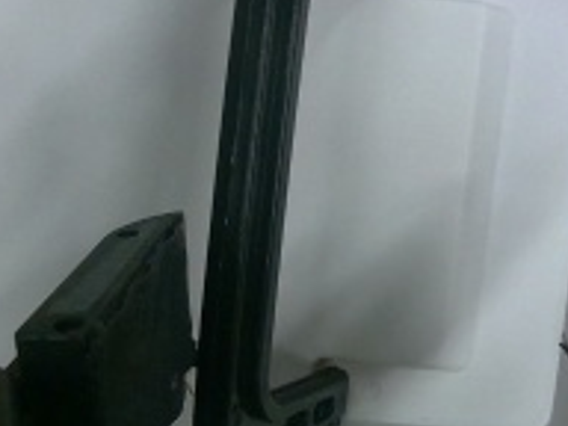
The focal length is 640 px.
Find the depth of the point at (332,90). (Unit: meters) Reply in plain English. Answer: The point at (332,90) has a depth from the camera of 0.15 m.
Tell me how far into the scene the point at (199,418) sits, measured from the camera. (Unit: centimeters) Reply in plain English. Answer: The point at (199,418) has a depth from the camera of 9 cm.
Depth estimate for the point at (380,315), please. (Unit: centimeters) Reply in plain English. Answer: In camera coordinates, the point at (380,315) has a depth of 14 cm.
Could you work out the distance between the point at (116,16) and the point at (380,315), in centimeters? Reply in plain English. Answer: The estimated distance from the point at (380,315) to the point at (116,16) is 10 cm.
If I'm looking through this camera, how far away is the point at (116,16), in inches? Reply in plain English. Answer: The estimated depth of the point at (116,16) from the camera is 6 in.
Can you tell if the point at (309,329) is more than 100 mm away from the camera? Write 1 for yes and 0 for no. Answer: 1
